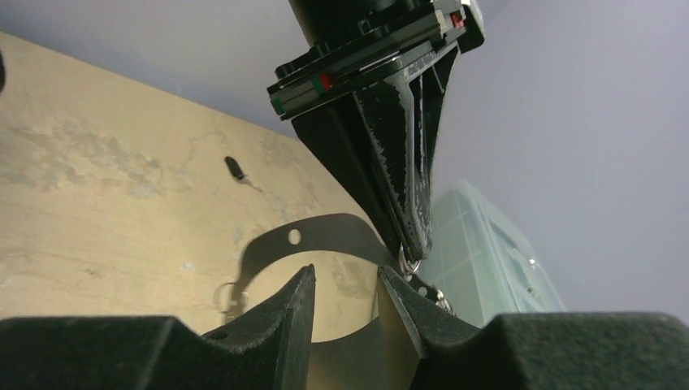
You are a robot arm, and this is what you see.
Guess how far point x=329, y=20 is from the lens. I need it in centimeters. It's about 14.6 centimeters away.
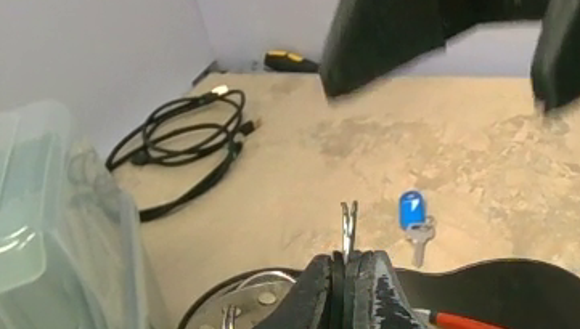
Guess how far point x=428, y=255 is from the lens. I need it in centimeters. It's about 58.1 centimeters away.
